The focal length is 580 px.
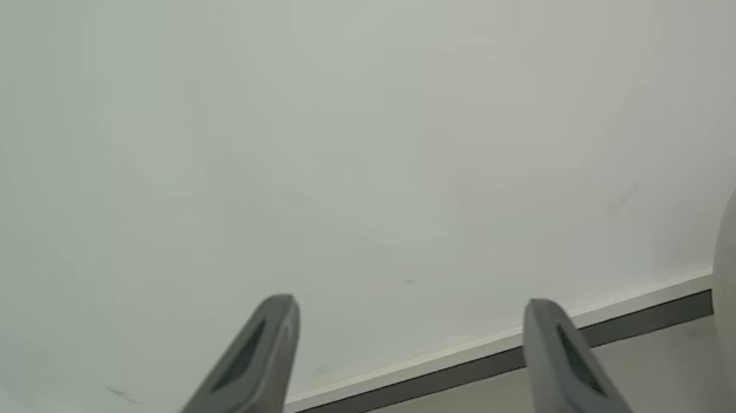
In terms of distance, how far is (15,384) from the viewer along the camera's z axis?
0.970 meters

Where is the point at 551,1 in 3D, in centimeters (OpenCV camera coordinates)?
(18.2, -20.4, 58.5)

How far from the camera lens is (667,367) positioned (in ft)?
2.193

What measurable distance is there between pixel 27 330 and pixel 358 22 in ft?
2.309

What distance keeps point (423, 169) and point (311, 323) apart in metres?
0.288

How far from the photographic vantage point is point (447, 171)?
0.680 meters

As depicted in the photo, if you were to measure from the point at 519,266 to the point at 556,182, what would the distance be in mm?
122

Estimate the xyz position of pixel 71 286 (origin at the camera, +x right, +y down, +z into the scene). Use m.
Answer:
(-0.429, 0.118, 0.854)

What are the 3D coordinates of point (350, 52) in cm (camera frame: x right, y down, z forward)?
(-1.8, -16.3, 64.1)

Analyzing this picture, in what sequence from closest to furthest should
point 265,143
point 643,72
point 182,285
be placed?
point 643,72
point 265,143
point 182,285

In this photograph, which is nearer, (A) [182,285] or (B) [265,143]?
(B) [265,143]

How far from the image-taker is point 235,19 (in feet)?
2.124

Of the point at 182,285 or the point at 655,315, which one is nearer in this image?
the point at 655,315

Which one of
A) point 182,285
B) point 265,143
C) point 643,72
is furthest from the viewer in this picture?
point 182,285

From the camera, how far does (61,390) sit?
0.958 metres

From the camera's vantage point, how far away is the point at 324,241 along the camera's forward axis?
0.750 m

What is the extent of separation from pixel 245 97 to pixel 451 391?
0.495m

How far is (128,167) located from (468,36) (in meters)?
0.443

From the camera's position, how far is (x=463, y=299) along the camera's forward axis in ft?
2.482

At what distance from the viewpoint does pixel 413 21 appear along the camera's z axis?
0.616 m

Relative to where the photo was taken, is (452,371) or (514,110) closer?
(514,110)

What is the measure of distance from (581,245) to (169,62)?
52.7 cm

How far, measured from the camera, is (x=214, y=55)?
66.8cm
